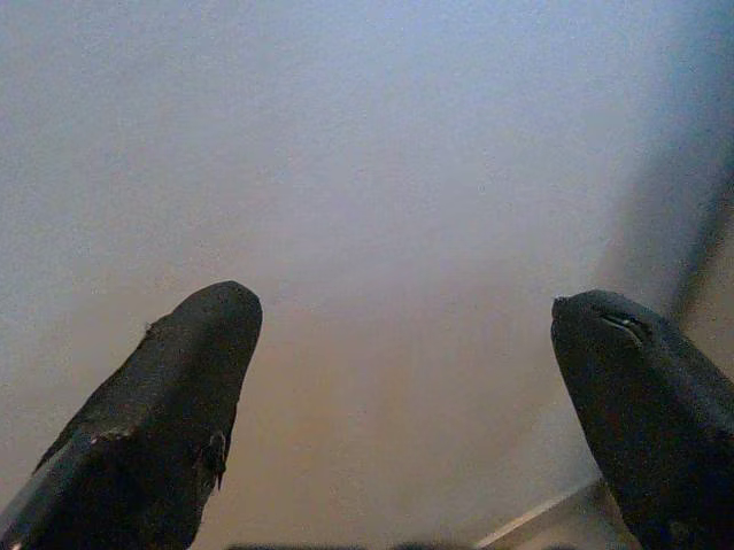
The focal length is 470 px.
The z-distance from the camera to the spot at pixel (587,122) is 11.7 in.
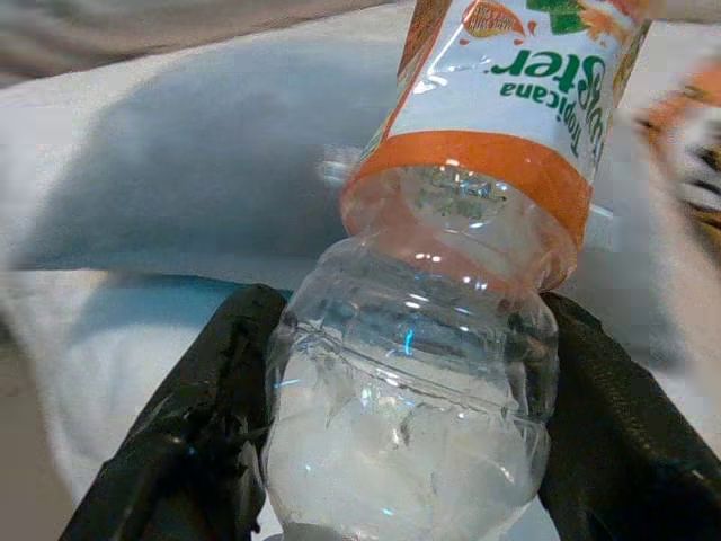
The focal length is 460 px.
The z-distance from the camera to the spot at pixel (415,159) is 3.2 in.
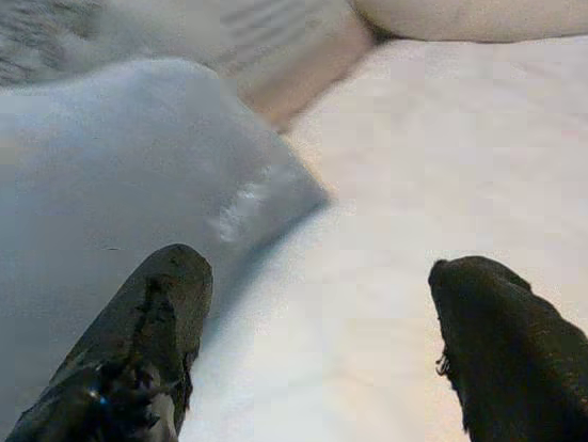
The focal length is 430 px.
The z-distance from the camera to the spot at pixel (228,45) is 22.8 in.
